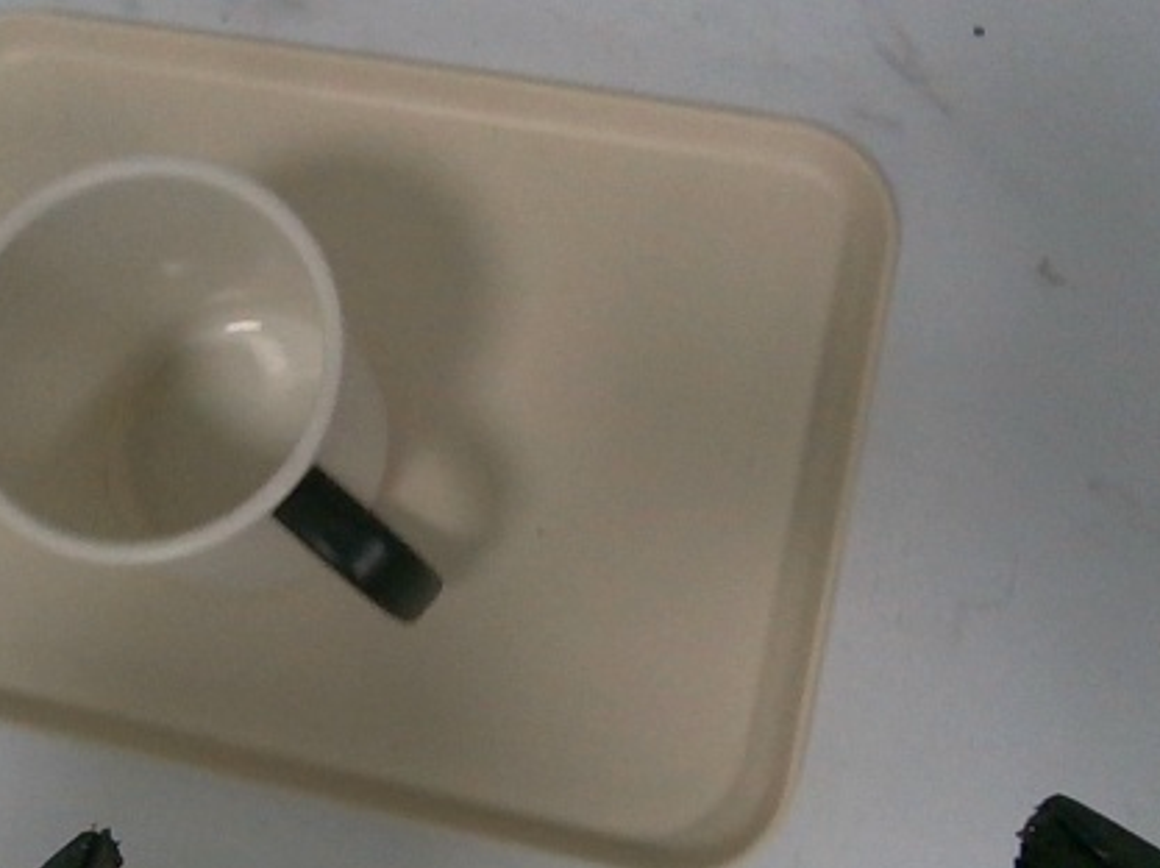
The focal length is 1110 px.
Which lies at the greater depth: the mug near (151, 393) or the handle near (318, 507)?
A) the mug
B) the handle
A
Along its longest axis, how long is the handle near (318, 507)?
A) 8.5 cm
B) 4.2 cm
B
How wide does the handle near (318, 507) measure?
1.5 cm
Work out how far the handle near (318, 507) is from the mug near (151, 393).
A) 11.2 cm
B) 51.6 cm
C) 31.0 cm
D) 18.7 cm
A
